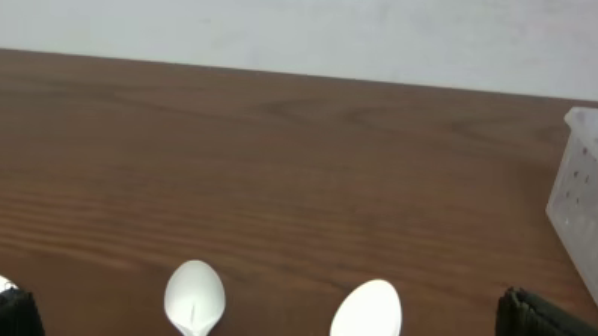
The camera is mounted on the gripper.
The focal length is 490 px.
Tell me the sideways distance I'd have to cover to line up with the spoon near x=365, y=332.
2.3 in right
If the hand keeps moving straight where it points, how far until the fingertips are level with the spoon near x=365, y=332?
5.2 in
